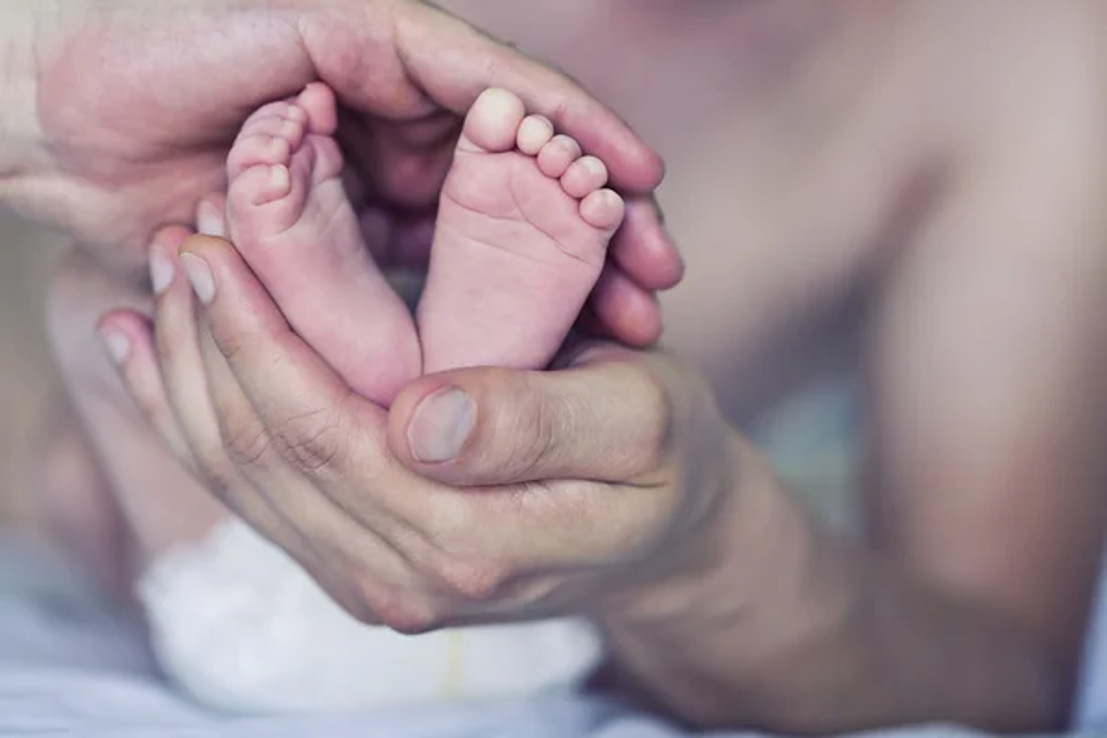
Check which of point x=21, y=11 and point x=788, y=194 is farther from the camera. Point x=788, y=194.
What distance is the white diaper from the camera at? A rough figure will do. 56 cm.
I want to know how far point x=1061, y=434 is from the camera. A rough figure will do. 59 cm.
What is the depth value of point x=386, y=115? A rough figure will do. 49 cm.
